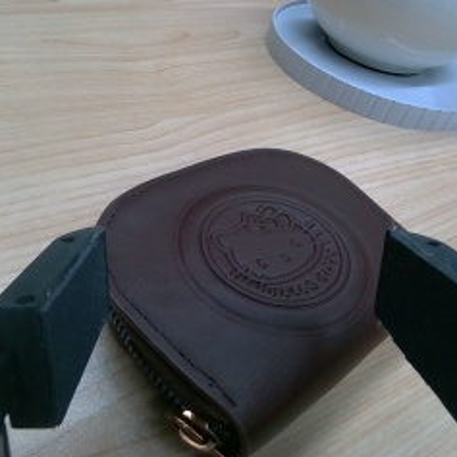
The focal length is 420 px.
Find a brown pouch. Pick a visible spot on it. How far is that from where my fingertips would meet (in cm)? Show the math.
Where the fingertips would meet: pixel (238, 259), depth: about 11.4 cm
Brown pouch: pixel (245, 236), depth: about 13.8 cm
Ahead = object depth - fingertip depth = 13.8 - 11.4 = 2.4 cm
Right of the fingertips: about 0.5 cm
Down from the fingertips: about -0.6 cm
Distance = sqrt(ahead^2 + right^2 + down^2) = sqrt(2.4^2 + 0.5^2 + (-0.6)^2) = 2.5 cm
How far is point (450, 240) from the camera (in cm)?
19.8
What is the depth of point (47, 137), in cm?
19.4
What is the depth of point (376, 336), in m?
0.127
